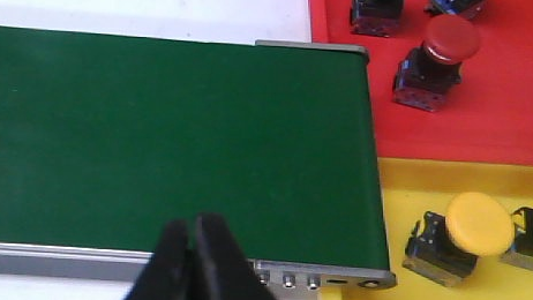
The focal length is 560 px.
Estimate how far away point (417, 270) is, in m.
0.376
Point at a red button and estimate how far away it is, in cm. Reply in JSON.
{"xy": [452, 38], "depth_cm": 38.8}
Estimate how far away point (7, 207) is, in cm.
32.8
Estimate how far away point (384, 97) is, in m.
0.450
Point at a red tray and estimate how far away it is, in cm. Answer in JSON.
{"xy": [498, 117], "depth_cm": 44.5}
